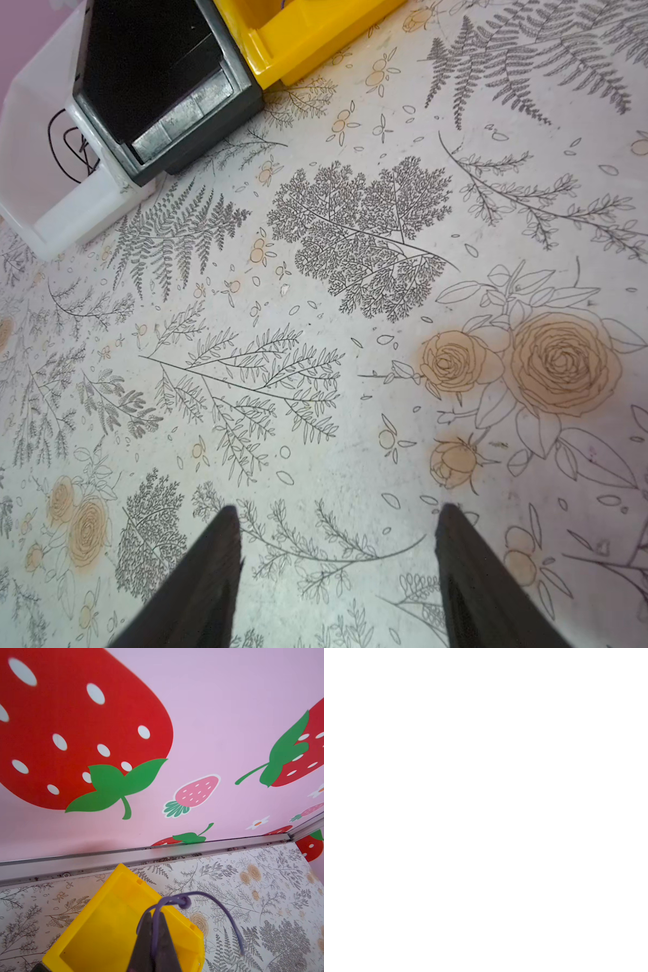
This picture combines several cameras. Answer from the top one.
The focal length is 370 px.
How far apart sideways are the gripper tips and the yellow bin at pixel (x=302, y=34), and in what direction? Something like 1.9cm to the left.
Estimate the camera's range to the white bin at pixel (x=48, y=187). Maybe 34.3cm.
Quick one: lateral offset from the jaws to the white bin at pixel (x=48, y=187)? From here, 26.8cm to the left.
